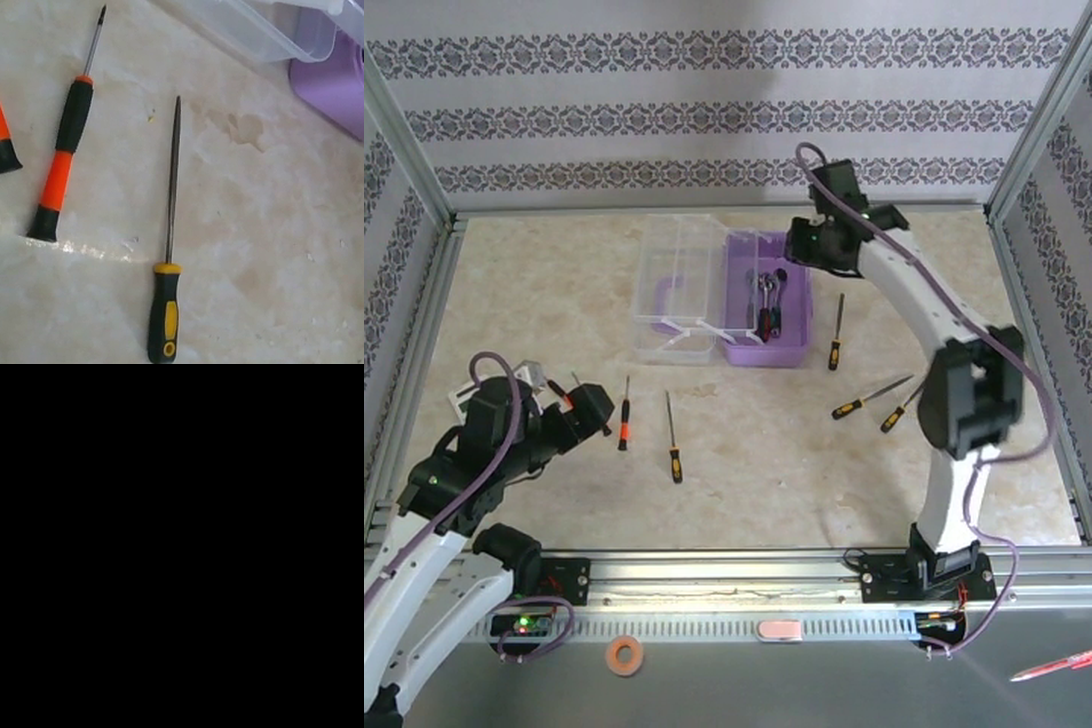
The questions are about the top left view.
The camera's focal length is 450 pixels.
Verify: the surface at x=33, y=317 has smaller depth from the camera than the surface at x=191, y=149. (yes/no)

yes

does the yellow-black screwdriver at x=165, y=307 exceed 50 centimetres in distance from the camera
(yes/no)

no

Say whether the surface at x=45, y=319 is located less than 20 centimetres from the camera that shot this. (yes/no)

no

How far is the surface at x=30, y=356 from where the picture was taken, in centimetres?

24.4

